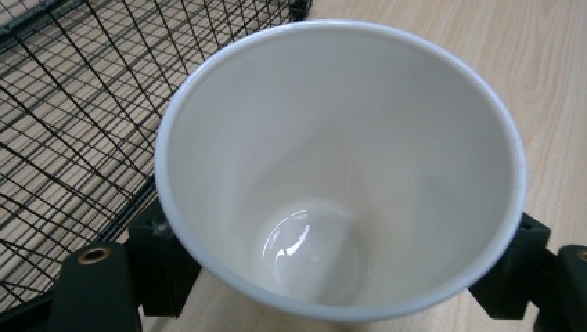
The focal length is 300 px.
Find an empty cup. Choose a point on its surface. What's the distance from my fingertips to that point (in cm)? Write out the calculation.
Where the fingertips would meet: pixel (319, 186), depth: about 11.4 cm
Empty cup: pixel (339, 173), depth: about 10.7 cm
Ahead = object depth - fingertip depth = 10.7 - 11.4 = -0.7 cm
Right of the fingertips: about 0.7 cm
Down from the fingertips: about -0.5 cm
Total distance = sqrt(ahead^2 + right^2 + down^2) = sqrt((-0.7)^2 + 0.7^2 + (-0.5)^2) = 1.1 cm
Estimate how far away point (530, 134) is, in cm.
18.4
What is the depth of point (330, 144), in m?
0.096
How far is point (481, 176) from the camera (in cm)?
5.5
